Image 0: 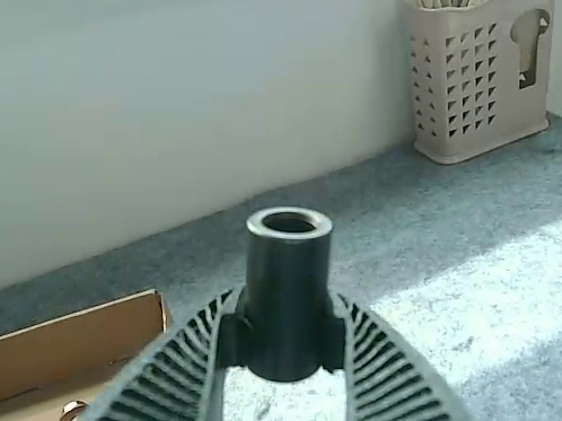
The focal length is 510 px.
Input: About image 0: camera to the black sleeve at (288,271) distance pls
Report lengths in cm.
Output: 10.1cm
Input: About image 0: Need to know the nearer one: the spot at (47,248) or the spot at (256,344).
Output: The spot at (256,344)
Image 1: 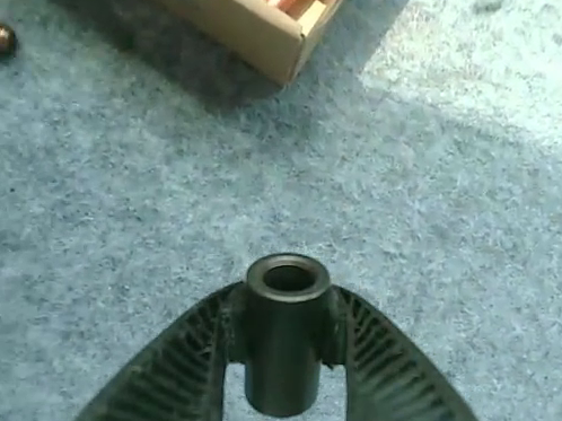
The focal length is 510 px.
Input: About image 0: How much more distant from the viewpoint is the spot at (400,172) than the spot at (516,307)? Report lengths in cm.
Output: 19.1cm
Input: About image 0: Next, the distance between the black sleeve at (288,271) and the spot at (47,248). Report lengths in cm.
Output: 46.4cm
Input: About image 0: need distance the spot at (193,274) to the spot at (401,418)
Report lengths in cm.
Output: 39.3cm
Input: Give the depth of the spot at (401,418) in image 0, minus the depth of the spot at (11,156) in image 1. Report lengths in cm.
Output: -10.4cm
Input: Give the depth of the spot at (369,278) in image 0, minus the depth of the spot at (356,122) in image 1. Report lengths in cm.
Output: 21.2cm
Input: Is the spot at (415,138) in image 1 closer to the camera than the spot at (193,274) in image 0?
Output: Yes
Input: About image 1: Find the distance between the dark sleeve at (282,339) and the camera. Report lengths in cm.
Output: 10.8cm
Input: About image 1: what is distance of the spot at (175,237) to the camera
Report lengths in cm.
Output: 18.9cm
